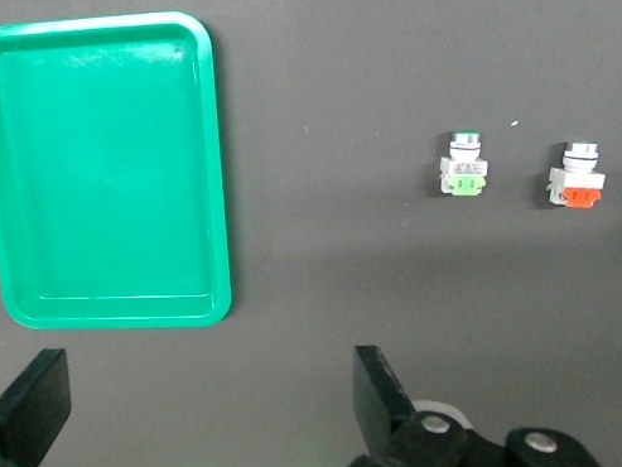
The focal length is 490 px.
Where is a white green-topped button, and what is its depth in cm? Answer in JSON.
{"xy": [463, 168], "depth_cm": 47.6}
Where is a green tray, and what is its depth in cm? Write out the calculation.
Position in the image: (212, 141)
Endpoints: (81, 20), (106, 326)
Size in the image = sqrt((106 - 81)^2 + (326 - 20)^2) = 307 px
Physical size ≈ 33.0 cm
Distance from the camera = focal length * physical size / size in the image = 490 * 33.0 / 307 = 52.7 cm
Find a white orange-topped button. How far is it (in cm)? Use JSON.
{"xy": [579, 177], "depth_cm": 46.9}
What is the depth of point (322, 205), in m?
0.527
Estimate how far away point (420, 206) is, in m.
0.518
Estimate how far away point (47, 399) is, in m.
0.135
